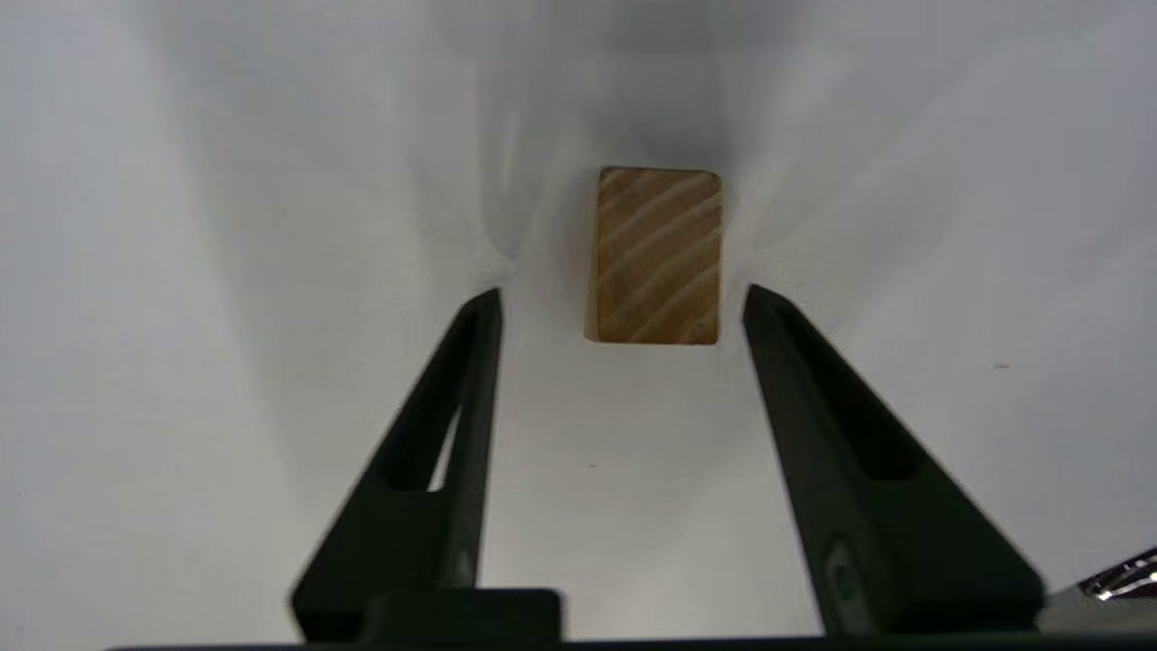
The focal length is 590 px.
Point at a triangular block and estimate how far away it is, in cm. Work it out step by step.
Location: (657, 255)
Endpoints: (651, 344), (659, 169)
Size in the image = sqrt((659 - 651)^2 + (344 - 169)^2) = 175 px
Actual size: about 3.4 cm
Depth = focal length * actual size / size in the image = 590 * 3.4 / 175 = 11.5 cm
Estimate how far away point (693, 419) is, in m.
0.180
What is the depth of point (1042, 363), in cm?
16.5
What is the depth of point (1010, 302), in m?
0.146
